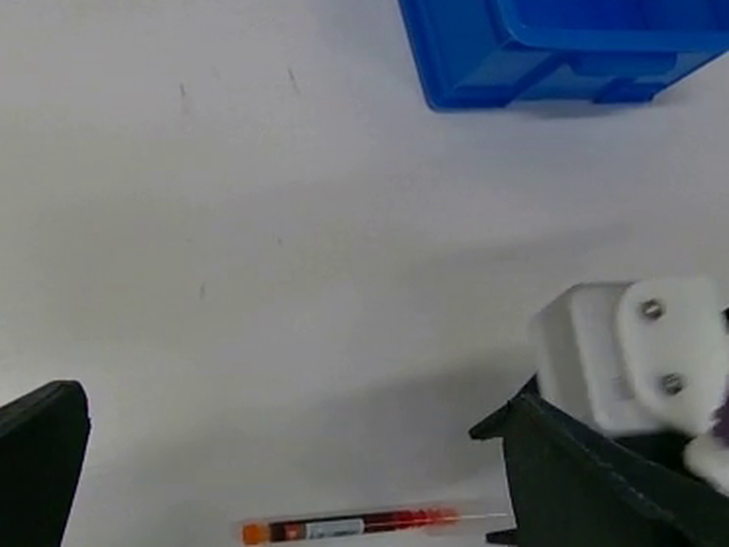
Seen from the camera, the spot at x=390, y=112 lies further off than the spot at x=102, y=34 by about 66 mm.
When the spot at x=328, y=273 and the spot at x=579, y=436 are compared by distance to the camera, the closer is the spot at x=579, y=436.
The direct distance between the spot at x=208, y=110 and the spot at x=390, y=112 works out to 109 mm.
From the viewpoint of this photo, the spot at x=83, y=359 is 334 mm away.
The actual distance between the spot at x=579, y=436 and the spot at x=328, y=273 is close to 290 mm.
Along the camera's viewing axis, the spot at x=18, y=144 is 349 mm out.
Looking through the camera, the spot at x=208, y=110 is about 397 mm away.
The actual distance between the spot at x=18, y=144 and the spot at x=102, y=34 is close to 74 mm.
